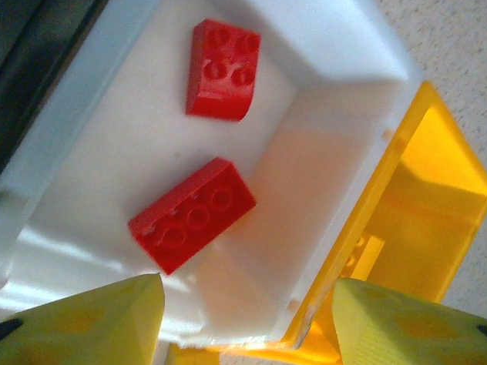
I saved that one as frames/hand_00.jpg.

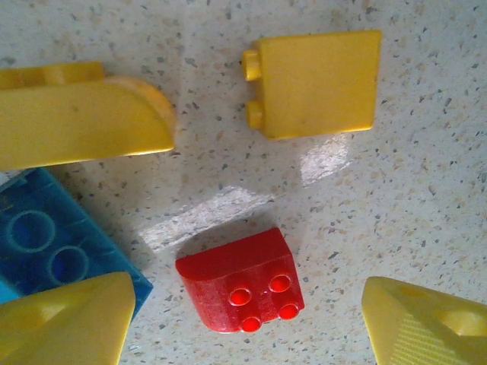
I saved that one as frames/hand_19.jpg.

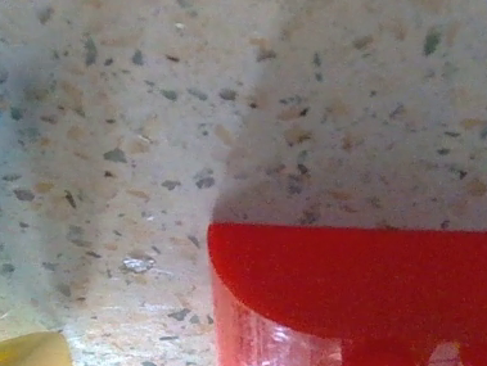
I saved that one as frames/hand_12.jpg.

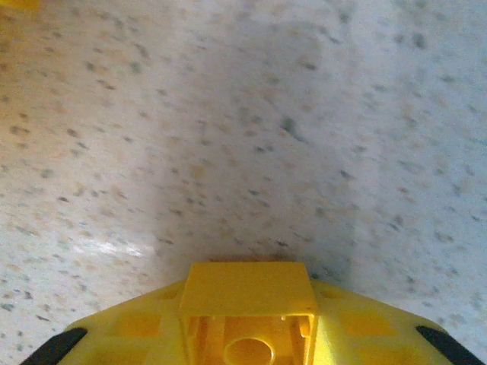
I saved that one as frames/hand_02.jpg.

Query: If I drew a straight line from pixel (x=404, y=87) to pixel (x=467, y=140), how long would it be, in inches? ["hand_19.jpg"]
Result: ~1.7 inches
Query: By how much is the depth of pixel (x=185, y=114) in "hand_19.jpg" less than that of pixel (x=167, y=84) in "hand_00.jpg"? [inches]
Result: 2.1 inches
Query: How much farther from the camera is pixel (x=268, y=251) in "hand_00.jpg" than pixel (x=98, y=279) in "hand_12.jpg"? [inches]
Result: 2.8 inches
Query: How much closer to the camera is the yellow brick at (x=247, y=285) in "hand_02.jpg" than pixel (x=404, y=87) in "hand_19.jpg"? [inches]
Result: 1.5 inches
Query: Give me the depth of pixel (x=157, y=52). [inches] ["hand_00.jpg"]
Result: ~6.0 inches
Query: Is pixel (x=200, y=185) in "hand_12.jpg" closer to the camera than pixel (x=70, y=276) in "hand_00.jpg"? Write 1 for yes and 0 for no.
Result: 1
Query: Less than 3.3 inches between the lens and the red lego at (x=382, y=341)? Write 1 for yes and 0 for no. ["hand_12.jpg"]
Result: 1
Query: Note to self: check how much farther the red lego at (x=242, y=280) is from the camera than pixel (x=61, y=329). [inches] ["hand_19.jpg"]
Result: ~2.0 inches
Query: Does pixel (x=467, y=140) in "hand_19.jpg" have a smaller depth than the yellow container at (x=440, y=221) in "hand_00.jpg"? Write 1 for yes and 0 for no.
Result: 1
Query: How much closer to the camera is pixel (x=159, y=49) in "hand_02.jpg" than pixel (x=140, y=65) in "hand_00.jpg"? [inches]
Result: 3.2 inches
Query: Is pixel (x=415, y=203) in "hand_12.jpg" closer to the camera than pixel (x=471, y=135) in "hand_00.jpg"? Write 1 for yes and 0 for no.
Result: 1
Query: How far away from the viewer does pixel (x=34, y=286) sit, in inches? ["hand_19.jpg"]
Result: ~3.7 inches
